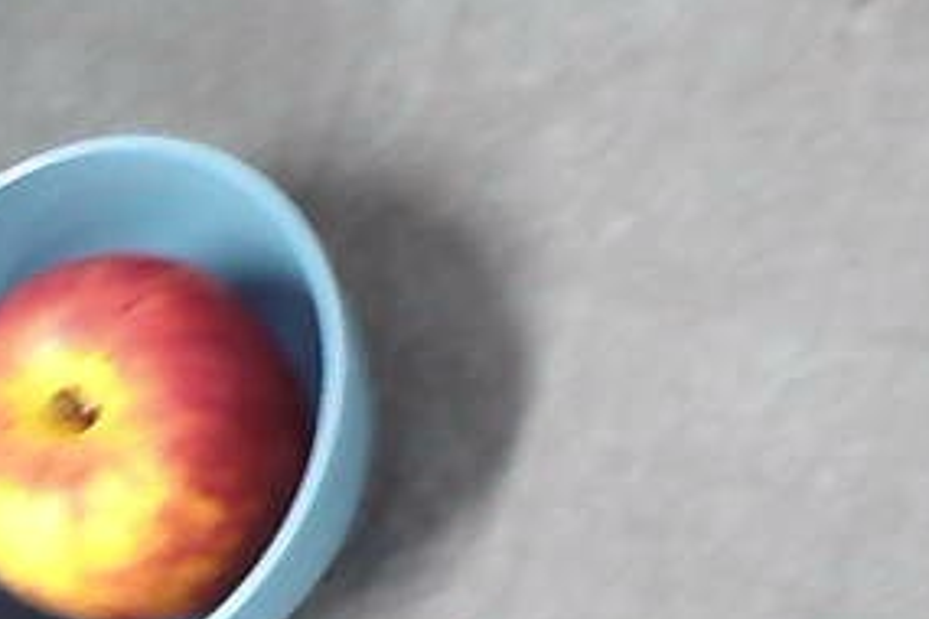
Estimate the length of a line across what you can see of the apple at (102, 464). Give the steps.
Real size ≈ 7.3 cm
Endpoints: (20, 594), (218, 283)
Size in pixels = √((218 − 20)² + (594 − 283)²) = 369 px
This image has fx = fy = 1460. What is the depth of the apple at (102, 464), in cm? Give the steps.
Distance from the camera = focal length × real size / size in pixels = 1460 × 7.3 / 369 = 28.9 cm
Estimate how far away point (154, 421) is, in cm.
28.0
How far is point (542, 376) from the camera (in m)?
0.330
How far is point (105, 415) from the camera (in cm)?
28.2
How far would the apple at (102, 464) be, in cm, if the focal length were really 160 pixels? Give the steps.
Distance from the camera = focal length × real size / size in pixels = 160 × 7.3 / 369 = 3.2 cm
